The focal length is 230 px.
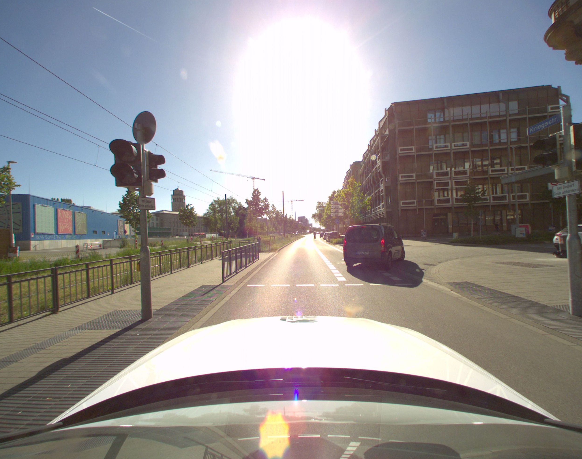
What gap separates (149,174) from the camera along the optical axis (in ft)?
14.3

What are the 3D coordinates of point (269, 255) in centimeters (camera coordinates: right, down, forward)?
(-135, 163, 1453)

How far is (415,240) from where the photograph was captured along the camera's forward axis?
25801mm

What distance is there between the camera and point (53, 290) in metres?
4.81

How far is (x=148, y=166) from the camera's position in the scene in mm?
4280

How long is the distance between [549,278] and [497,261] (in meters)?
3.74

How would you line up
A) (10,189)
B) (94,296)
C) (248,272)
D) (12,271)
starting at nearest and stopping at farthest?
(94,296) < (248,272) < (12,271) < (10,189)

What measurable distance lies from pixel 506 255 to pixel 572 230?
10.9 ft

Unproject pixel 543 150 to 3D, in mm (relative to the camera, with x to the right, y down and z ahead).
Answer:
(4669, -1435, 4097)

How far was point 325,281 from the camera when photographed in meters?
6.99

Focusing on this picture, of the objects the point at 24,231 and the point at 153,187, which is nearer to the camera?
the point at 153,187

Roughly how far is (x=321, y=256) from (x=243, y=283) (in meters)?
7.72

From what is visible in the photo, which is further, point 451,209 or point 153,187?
point 451,209

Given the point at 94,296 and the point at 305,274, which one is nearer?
the point at 94,296

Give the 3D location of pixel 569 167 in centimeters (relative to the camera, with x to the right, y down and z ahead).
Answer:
(857, -188, 681)

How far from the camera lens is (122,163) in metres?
3.90

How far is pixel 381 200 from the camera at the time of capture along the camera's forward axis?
3841 cm

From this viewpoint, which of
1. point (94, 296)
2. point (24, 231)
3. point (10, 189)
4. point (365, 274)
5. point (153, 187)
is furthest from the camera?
point (24, 231)

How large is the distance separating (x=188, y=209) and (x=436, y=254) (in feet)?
93.5

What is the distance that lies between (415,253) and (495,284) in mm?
7985

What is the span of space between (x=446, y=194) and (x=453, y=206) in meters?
2.31

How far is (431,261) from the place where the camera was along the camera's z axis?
1046 centimetres

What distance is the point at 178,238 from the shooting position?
181 feet
